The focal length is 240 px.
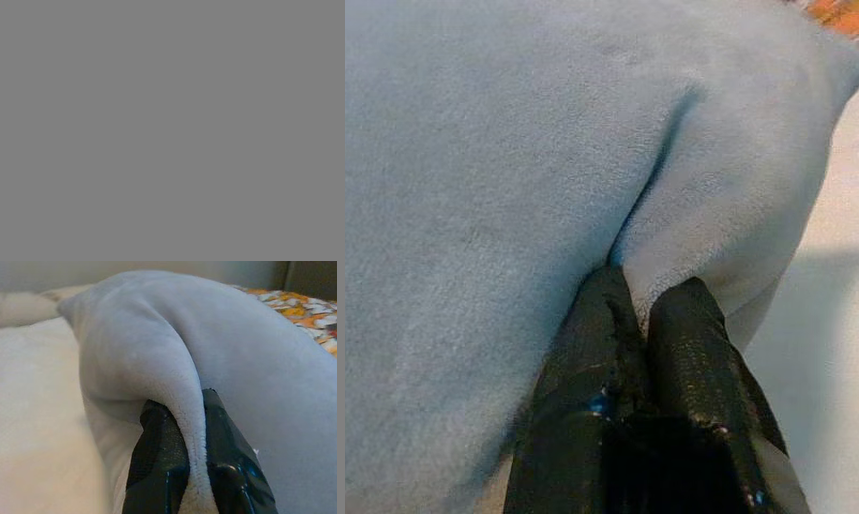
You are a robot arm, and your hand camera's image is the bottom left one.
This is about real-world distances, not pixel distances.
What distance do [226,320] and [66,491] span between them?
13.99 inches

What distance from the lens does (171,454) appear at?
0.199ft

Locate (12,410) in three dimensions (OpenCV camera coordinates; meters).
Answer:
(-0.350, 0.052, 0.530)

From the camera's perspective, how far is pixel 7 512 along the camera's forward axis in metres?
0.333

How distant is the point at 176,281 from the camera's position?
14.5 cm

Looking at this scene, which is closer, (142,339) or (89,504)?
(142,339)

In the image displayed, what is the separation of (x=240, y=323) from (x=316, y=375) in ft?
0.138

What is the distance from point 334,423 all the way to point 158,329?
0.259ft

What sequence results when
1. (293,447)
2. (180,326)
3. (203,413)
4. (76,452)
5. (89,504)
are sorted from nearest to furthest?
1. (203,413)
2. (293,447)
3. (180,326)
4. (89,504)
5. (76,452)

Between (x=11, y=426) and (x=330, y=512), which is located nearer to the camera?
(x=330, y=512)

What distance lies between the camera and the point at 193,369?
0.082m

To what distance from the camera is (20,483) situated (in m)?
0.371

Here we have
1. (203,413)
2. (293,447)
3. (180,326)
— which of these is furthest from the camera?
(180,326)

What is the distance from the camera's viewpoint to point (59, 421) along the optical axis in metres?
0.493

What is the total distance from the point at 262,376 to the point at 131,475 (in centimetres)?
7.4

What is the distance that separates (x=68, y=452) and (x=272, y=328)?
408 mm

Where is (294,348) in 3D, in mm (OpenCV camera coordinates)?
(61, -19, 115)

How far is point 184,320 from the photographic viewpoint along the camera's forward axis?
0.116 metres

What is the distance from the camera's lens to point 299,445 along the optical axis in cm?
9.1

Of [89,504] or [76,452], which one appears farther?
[76,452]

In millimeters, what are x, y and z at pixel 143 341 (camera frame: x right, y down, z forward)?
(-10, -18, 93)

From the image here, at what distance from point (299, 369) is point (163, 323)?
6.5cm

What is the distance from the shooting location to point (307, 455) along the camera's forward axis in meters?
0.089
